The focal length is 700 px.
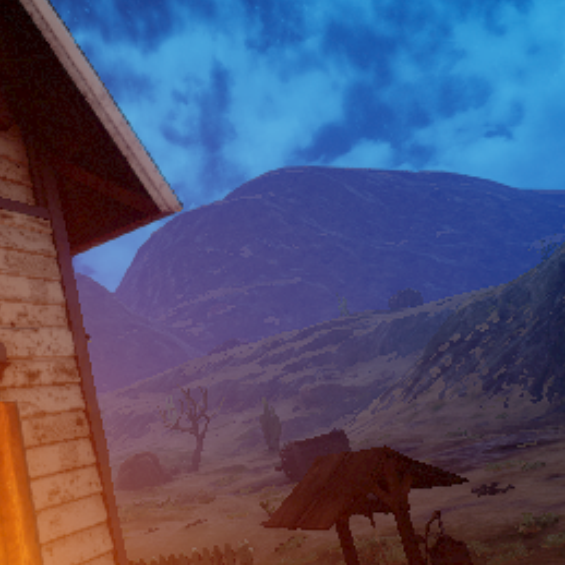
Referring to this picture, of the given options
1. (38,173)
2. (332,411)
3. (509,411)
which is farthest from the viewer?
(332,411)

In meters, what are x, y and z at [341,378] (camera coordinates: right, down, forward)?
(5.80, 10.10, 77.88)

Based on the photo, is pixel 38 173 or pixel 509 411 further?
pixel 509 411

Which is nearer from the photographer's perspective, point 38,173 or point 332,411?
point 38,173

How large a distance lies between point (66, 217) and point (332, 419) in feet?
208

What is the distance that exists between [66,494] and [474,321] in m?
48.8

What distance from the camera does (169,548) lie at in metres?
19.2

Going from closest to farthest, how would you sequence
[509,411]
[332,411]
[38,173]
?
[38,173] < [509,411] < [332,411]

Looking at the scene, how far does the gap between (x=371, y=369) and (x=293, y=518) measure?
2825 inches

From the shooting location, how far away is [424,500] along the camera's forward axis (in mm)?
19682

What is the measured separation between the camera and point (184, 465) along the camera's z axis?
55889mm

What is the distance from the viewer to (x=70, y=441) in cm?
527

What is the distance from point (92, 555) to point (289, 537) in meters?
13.4

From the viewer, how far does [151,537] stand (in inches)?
825

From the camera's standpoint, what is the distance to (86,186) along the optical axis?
20.4 feet

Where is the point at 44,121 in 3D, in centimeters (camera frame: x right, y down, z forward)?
(-212, -143, 586)

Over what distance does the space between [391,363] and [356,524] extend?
62.0 meters

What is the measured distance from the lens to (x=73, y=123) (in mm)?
5834

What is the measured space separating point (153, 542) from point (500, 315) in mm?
35049

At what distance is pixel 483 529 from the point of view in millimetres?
14285

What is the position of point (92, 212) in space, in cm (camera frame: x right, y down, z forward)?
(-182, -67, 638)

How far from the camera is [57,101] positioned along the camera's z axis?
5.72 metres
